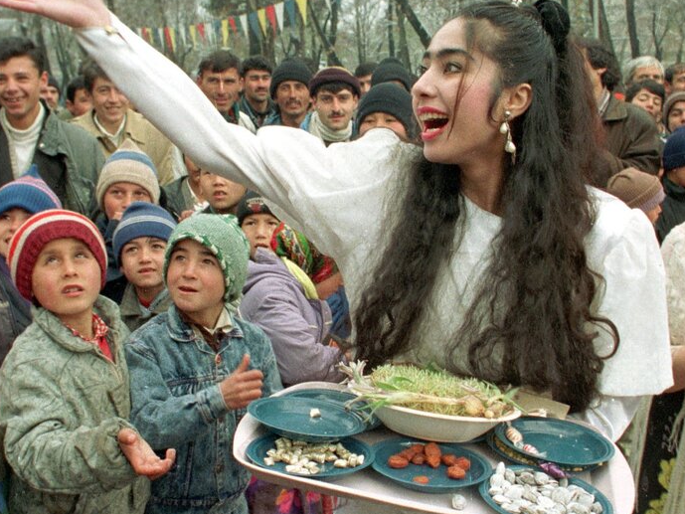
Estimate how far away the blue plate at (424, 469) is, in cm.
154.0
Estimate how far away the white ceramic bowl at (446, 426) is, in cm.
160.2
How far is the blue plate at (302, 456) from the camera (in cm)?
160.3
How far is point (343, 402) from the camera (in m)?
1.799
